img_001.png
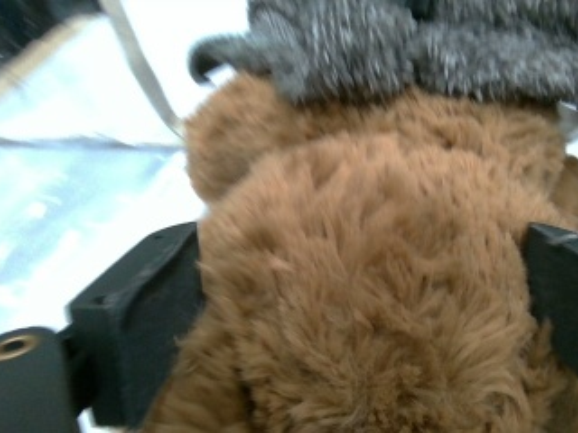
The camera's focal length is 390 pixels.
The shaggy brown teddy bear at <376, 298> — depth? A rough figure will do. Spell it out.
seventy-five millimetres
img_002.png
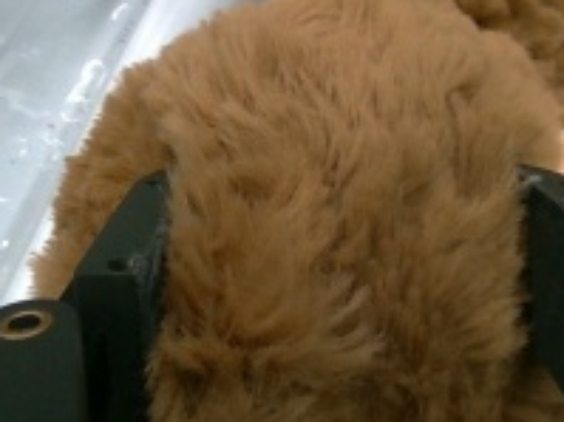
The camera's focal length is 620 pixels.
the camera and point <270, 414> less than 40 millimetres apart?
no
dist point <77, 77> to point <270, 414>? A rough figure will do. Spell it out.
two hundred twenty-five millimetres
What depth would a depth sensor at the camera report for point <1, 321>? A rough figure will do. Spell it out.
sixty-nine millimetres
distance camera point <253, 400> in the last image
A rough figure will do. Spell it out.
seventy-eight millimetres
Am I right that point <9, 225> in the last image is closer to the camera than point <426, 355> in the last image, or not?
no
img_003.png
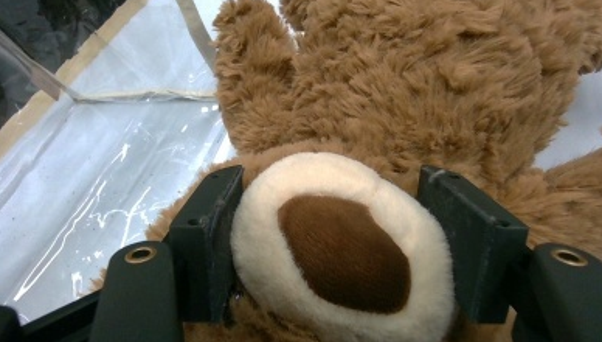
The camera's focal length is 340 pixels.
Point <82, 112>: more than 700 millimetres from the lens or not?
no
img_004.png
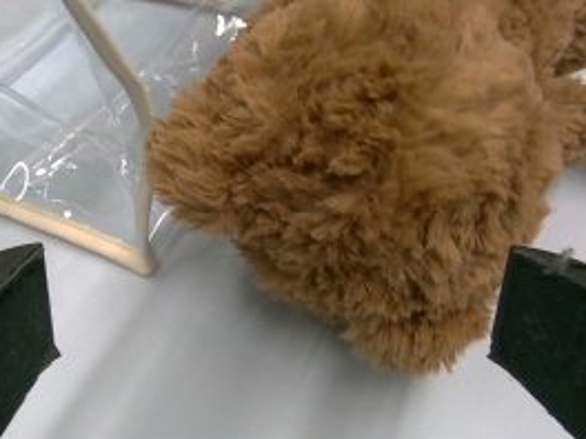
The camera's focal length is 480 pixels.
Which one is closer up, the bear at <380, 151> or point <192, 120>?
the bear at <380, 151>
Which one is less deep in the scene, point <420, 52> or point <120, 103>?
point <420, 52>
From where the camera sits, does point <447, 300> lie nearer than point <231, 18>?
yes
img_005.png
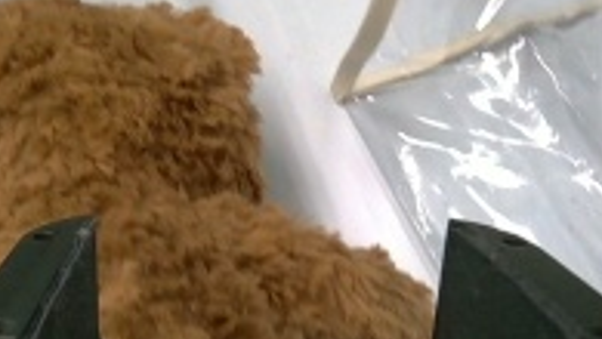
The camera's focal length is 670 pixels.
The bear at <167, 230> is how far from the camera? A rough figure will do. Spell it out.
one hundred eighty-six millimetres
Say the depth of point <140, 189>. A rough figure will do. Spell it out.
one hundred ninety-seven millimetres
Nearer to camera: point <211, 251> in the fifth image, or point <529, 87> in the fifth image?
point <211, 251> in the fifth image
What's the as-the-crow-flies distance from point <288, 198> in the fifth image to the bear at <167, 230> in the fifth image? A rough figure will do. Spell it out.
one hundred forty-one millimetres
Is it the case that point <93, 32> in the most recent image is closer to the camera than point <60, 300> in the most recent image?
no
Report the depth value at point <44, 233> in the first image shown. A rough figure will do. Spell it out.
two hundred seventy-two millimetres
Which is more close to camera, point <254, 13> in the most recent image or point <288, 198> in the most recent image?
point <288, 198> in the most recent image
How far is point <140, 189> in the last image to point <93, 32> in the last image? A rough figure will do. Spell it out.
sixty-one millimetres
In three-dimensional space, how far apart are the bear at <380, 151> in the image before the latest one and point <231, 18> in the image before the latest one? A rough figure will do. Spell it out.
two hundred ninety-two millimetres
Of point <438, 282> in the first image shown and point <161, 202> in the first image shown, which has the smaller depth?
point <438, 282> in the first image shown
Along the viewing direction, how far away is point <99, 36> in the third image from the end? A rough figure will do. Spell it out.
four hundred eighteen millimetres
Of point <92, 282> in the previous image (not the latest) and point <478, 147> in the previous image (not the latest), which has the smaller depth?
point <478, 147> in the previous image (not the latest)
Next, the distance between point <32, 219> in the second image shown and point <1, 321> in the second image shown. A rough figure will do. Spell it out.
one hundred seventy-seven millimetres
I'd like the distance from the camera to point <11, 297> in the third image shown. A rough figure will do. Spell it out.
two hundred thirty-two millimetres
